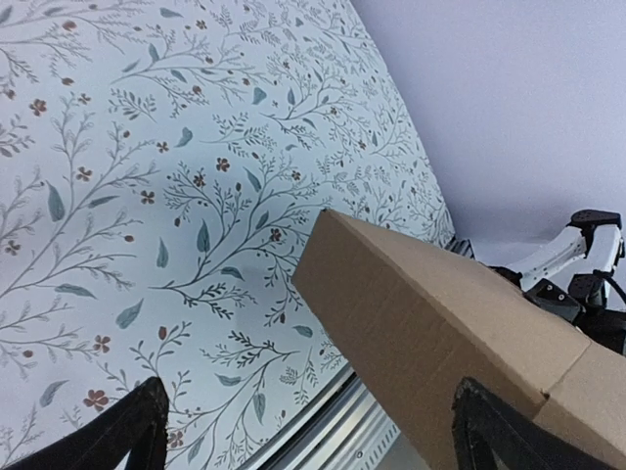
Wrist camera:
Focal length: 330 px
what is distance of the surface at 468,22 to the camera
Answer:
about 24.0 inches
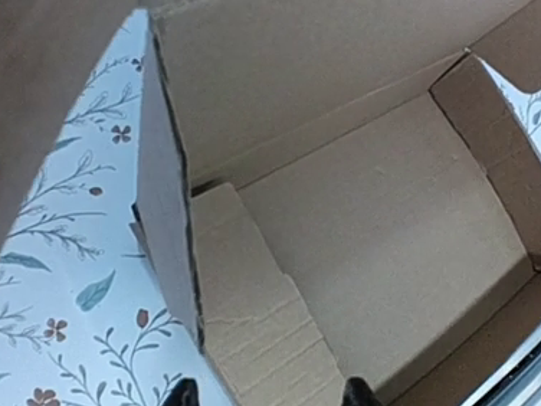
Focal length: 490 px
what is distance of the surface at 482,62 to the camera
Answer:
about 12.4 inches
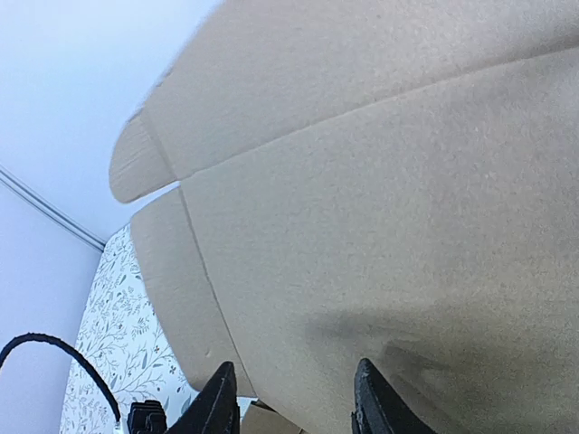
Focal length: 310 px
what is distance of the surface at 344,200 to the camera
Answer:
about 4.6 inches
